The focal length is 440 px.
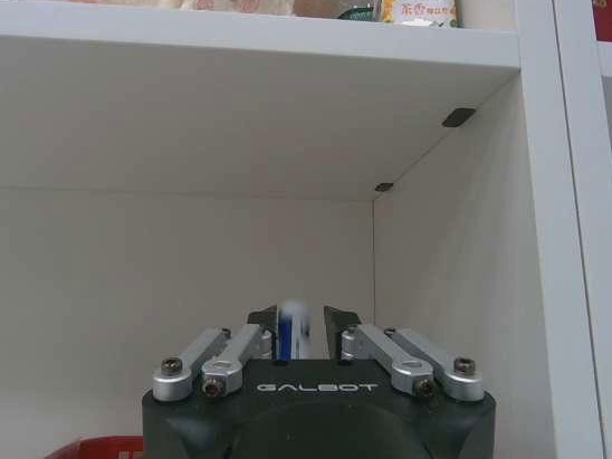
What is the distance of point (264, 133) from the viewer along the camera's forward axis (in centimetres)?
26.6

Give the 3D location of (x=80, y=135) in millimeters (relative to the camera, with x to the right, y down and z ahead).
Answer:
(-143, -60, 268)

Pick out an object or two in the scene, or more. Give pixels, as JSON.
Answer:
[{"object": "slim blue-and-white pen", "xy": [292, 331]}]

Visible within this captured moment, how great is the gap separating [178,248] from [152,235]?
0.03 m

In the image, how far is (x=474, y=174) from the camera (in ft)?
0.77

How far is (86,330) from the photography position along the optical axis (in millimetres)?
370

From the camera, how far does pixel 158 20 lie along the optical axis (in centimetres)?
17.6

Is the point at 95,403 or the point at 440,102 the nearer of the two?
the point at 440,102

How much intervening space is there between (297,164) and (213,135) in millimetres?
75

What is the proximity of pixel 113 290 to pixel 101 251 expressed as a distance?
0.04 m

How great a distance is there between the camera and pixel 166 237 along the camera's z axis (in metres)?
0.39

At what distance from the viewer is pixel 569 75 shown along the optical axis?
19.8 centimetres

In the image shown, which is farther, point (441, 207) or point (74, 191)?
point (74, 191)

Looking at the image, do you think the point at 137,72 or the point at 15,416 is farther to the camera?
the point at 15,416

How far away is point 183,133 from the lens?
26.4 cm

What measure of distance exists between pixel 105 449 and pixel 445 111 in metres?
0.35

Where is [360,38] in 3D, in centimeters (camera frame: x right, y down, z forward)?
(2.3, -8.2, 18.7)

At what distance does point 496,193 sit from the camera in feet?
0.70
